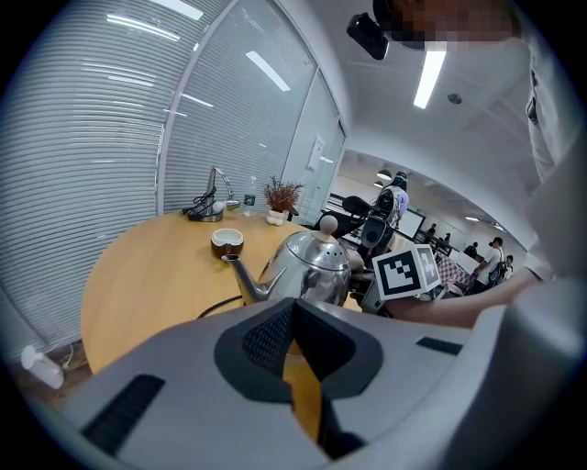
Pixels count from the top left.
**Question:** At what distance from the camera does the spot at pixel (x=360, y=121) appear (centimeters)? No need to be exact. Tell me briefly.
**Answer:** The spot at pixel (x=360, y=121) appears at a camera distance of 250 centimeters.

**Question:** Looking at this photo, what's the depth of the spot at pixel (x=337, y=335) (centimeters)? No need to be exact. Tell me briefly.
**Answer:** The spot at pixel (x=337, y=335) has a depth from the camera of 6 centimeters.

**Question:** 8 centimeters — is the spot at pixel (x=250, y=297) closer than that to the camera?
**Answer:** no

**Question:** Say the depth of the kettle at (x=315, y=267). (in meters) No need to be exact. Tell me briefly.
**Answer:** The range from the camera to the kettle at (x=315, y=267) is 0.15 meters.

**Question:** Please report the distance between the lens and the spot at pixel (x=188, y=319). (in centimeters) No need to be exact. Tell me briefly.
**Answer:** The depth of the spot at pixel (x=188, y=319) is 19 centimeters.

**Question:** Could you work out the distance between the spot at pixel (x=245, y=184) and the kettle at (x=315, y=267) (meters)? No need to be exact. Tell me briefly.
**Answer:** Between the spot at pixel (x=245, y=184) and the kettle at (x=315, y=267), the distance is 1.04 meters.

